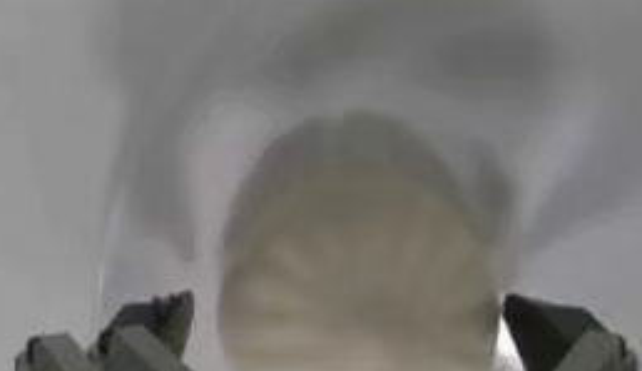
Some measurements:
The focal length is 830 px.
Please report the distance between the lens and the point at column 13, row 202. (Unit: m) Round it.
0.27m.
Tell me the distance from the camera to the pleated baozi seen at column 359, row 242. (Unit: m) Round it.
0.22m.
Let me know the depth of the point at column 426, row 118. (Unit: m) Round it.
0.25m.
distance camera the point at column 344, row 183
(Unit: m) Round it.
0.23m.
